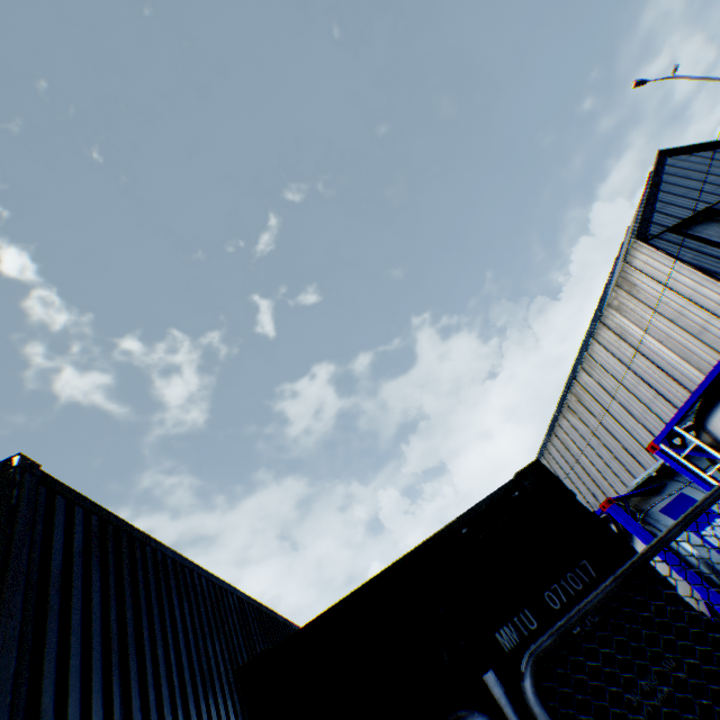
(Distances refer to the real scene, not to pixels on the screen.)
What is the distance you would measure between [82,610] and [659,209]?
96.1ft

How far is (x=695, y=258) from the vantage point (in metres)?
17.8

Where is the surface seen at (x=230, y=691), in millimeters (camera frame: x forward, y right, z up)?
(5676, -2049, -5223)

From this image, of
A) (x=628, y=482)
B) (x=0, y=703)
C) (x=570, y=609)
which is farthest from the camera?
(x=628, y=482)

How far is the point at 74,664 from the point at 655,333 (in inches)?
992

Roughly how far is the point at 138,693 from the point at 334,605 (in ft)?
10.3

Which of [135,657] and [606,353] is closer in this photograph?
[135,657]

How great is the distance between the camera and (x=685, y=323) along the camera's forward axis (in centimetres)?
1786

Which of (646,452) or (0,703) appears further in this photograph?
(646,452)

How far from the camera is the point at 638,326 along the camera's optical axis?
20.5m

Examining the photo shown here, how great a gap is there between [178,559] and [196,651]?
1392 mm

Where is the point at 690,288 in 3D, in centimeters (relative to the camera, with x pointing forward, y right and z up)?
(1714, 1572, 340)

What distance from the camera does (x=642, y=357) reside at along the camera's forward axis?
68.0 ft

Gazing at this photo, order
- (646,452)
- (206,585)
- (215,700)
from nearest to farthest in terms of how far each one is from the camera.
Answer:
1. (215,700)
2. (206,585)
3. (646,452)

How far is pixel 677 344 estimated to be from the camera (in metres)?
18.6

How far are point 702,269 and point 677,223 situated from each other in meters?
4.43

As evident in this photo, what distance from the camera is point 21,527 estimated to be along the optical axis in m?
3.40

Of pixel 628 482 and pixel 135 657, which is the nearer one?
pixel 135 657

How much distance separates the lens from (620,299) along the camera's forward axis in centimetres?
2112

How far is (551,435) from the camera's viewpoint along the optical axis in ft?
108

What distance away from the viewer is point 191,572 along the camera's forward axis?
6.45m

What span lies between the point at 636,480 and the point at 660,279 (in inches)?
616

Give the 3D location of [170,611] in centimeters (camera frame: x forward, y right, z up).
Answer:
(520, -274, -363)
